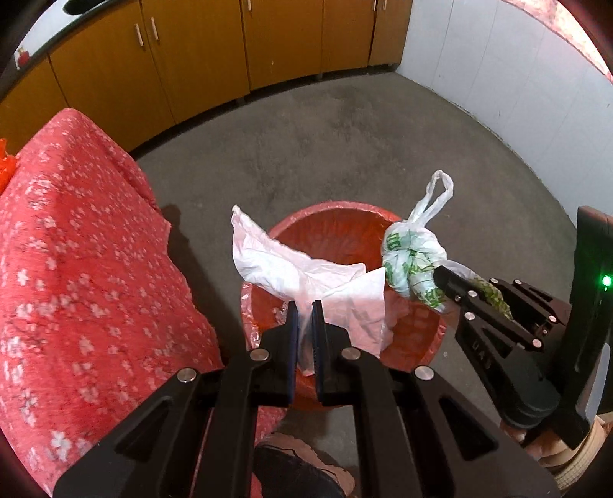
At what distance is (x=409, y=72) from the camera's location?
1.22 m

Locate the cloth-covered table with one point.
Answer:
(77,268)

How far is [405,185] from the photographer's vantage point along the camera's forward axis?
73.9cm

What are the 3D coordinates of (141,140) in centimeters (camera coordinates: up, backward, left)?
(47.4, -76.4, 71.7)

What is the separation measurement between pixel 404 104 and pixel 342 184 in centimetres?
76.2

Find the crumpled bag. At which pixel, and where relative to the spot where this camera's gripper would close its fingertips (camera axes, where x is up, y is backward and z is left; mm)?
(307, 280), offset (16, -10, -1)

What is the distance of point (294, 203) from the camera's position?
69.6 centimetres

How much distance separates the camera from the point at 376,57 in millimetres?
1090

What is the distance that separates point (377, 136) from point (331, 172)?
0.31 metres

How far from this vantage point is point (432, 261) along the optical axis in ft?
0.65

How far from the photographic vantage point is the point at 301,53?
2.849 ft

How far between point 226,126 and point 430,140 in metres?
0.91

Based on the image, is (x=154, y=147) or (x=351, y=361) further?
(x=154, y=147)

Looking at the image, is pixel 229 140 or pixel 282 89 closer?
pixel 229 140

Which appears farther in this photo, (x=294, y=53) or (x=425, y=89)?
(x=425, y=89)

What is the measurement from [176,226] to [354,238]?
557 mm

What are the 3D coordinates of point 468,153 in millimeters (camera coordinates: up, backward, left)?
(457, -864, -777)

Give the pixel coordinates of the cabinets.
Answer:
(215,50)

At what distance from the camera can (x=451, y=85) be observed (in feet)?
3.40

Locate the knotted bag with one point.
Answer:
(412, 264)

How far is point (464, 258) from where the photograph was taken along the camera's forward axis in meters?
0.61

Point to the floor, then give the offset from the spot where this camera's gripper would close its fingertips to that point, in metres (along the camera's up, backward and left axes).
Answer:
[345, 126], offset (0.544, -0.754, -0.164)

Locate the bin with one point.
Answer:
(341, 226)
